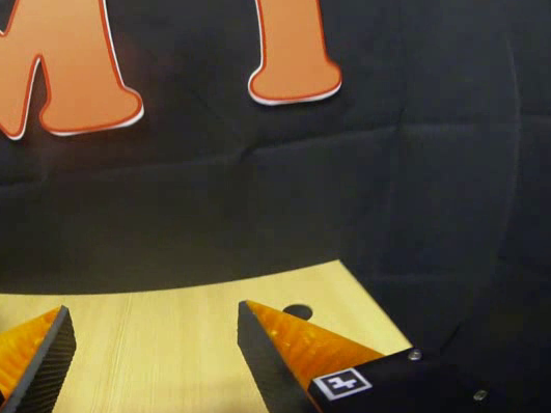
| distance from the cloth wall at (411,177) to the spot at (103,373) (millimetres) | 676 |
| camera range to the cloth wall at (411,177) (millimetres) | 646 |
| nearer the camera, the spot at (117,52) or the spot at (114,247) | spot at (117,52) |
